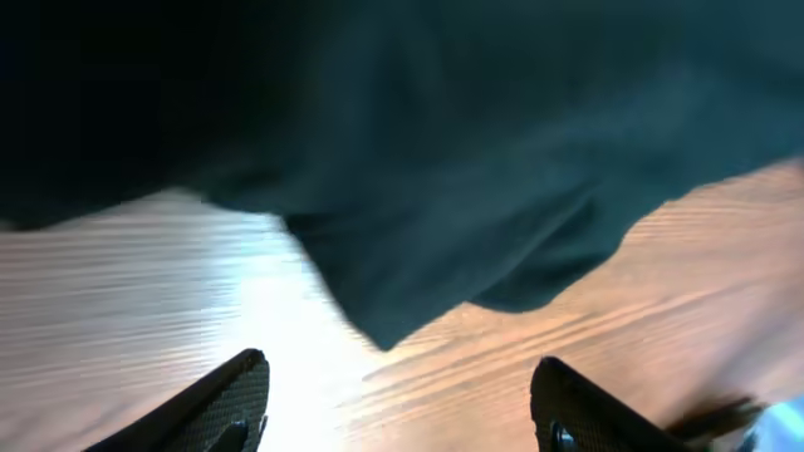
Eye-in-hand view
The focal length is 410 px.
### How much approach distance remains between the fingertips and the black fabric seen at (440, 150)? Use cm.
around 9 centimetres

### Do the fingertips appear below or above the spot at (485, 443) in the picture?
above

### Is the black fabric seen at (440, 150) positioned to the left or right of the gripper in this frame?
right

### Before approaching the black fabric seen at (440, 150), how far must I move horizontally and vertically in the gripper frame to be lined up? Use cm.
right by 2 centimetres and up by 3 centimetres

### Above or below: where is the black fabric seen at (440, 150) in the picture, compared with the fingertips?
above

